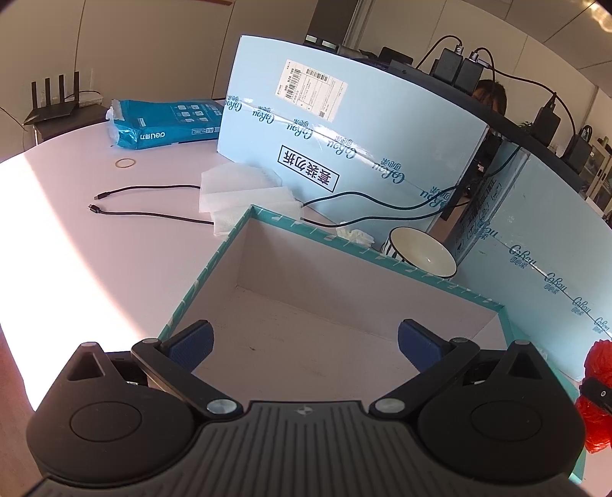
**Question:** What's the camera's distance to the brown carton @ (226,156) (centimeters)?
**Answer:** can't see any brown carton

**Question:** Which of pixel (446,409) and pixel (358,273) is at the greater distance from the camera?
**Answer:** pixel (358,273)

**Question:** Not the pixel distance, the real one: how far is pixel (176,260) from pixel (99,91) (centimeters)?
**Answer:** 161.4

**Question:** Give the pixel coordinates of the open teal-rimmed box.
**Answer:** (344,244)

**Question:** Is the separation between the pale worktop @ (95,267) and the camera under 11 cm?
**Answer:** no

